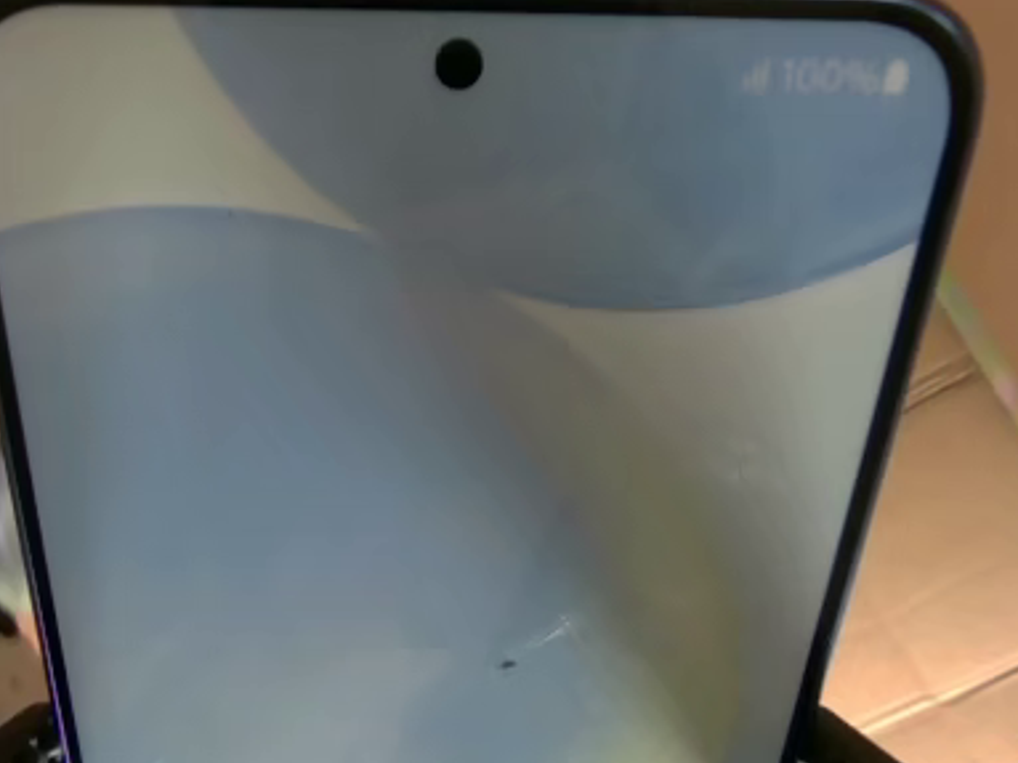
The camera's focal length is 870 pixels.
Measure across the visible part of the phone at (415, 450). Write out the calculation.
Physical size ≈ 7.4 cm
Opposite edges: (6, 450), (886, 450)
Size in the image = 886 - 6 = 880 px
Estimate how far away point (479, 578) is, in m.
0.078
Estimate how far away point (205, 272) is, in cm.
6.8
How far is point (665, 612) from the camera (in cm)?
7.8
